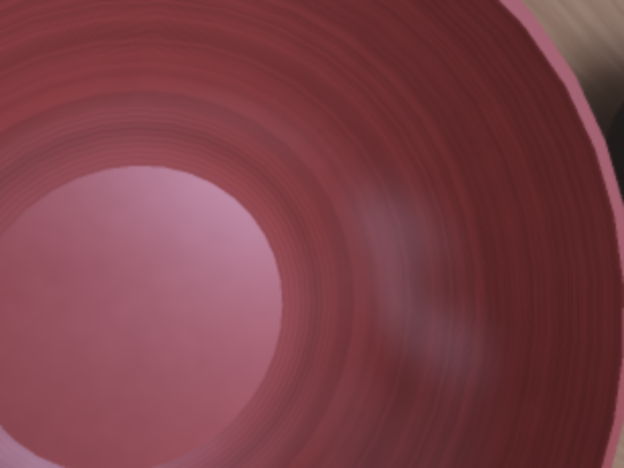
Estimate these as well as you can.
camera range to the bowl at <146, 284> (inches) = 7.6
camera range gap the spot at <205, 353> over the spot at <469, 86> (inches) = 1.3
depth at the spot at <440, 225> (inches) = 7.8
